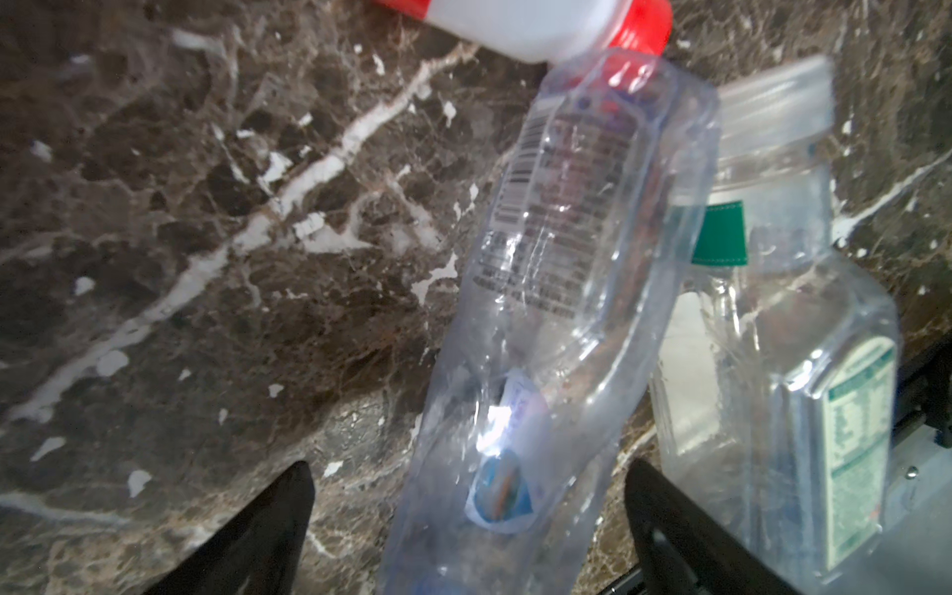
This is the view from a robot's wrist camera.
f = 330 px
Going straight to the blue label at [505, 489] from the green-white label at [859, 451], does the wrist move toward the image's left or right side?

left

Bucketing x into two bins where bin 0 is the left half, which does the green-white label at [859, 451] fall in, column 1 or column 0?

column 1

